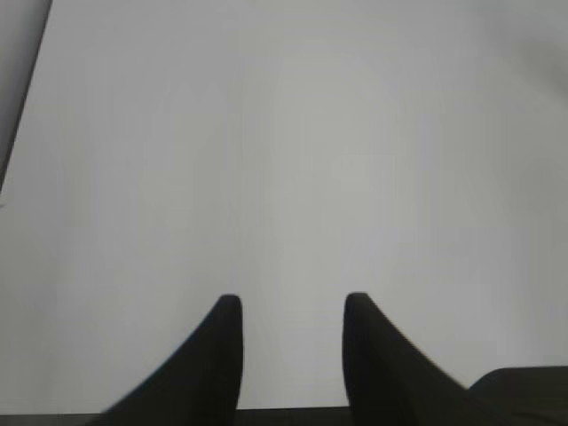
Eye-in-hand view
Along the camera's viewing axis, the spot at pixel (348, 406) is thirty-four centimetres out.
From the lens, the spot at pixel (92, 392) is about thirty-five centimetres away.
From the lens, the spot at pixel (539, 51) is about forty-eight centimetres away.
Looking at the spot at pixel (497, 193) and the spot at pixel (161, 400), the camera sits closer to the spot at pixel (161, 400).
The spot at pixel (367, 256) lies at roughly thirty-nine centimetres from the camera.
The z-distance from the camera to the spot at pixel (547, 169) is forty-two centimetres.
